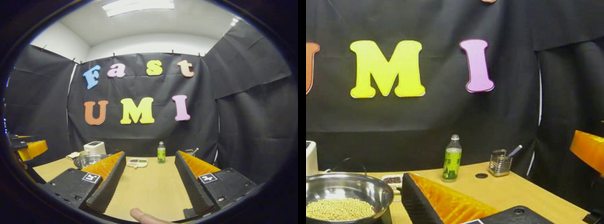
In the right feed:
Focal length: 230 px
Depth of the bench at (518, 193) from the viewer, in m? Roughly 0.669 m from the viewpoint.
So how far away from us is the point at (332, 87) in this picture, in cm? 83.3 cm, roughly.
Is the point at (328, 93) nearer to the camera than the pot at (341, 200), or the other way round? The pot at (341, 200) sits closer.
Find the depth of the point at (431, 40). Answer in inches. 39.5 in, roughly.
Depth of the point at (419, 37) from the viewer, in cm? It's about 97.8 cm away.
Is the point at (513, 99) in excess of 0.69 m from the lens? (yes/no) Yes
